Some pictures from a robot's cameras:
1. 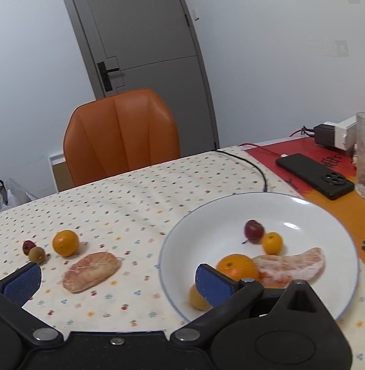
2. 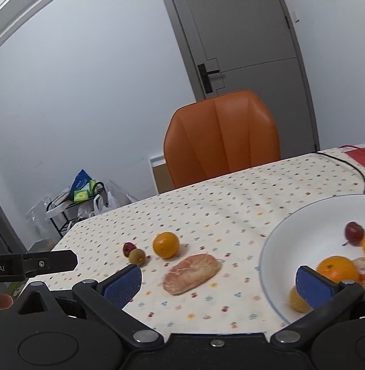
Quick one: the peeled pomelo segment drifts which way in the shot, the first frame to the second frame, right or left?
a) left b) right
b)
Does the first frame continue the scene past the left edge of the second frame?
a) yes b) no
b)
